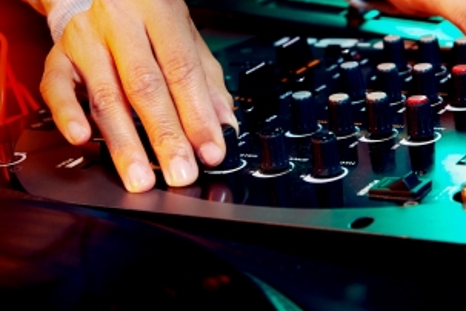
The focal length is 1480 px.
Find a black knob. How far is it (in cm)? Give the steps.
Position in the image: (325, 156)
Endpoints: (323, 131), (326, 177)
Span in pixels = √((326 − 323)² + (177 − 131)²) = 46 px
Real span ≈ 2.2 cm
Depth = focal length × real span / span in pixels = 1480 × 2.2 / 46 = 70.8 cm
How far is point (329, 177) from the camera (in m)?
0.70
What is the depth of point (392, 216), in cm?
65.4
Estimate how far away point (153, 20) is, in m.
0.79
